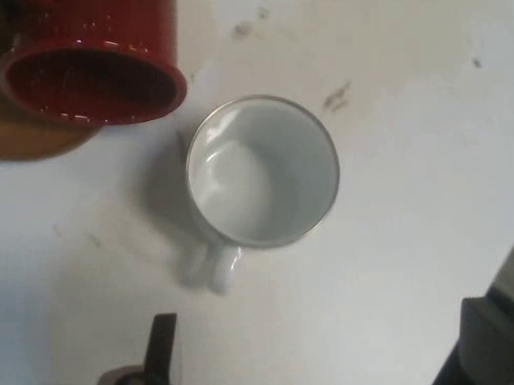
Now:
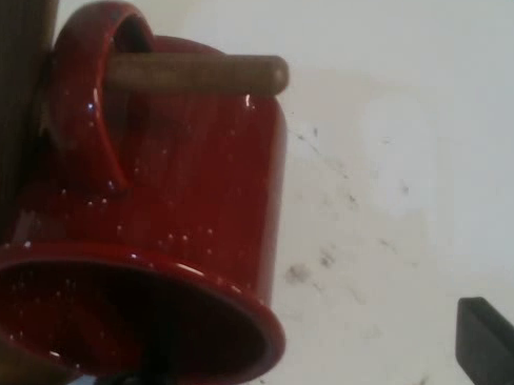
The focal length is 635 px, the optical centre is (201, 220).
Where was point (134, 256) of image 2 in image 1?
[71, 40]
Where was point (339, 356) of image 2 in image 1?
[280, 81]
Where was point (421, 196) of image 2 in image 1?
out of view
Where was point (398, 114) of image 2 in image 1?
out of view
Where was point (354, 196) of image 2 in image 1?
out of view
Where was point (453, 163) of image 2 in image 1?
out of view
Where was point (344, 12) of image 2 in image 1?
out of view
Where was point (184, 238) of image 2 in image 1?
[98, 23]
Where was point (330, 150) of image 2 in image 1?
out of view
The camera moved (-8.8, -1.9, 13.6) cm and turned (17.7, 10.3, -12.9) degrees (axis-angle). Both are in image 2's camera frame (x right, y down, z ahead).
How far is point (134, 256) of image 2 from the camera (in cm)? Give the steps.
In image 1: (71, 40)
Lens distortion: small
With the camera's turn undone = (71, 40) rotated by (-17.7, -10.3, 12.9) degrees = (-22, 199)
Disparity in x = -22 - 134 = -156 px
Pixels from centre = -22 - 201 = -223 px
Depth = (focal length * move right - pixels from centre * move ahead) / disparity = (635 * (-8.8) - (-223) * 13.6) / (-156) = (-5588 - (-3032.8)) / (-156) = -2555.2 / (-156) = 16.4 cm
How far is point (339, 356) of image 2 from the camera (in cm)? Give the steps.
In image 1: (280, 81)
Lens distortion: small
With the camera's turn undone = (280, 81) rotated by (-17.7, -10.3, 12.9) degrees = (172, 287)
Disparity in x = 172 - 339 = -167 px
Pixels from centre = 172 - 201 = -29 px
Depth = (focal length * move right - pixels from centre * move ahead) / disparity = (635 * (-8.8) - (-29) * 13.6) / (-167) = (-5588 - (-394.4)) / (-167) = -5193.6 / (-167) = 31.1 cm
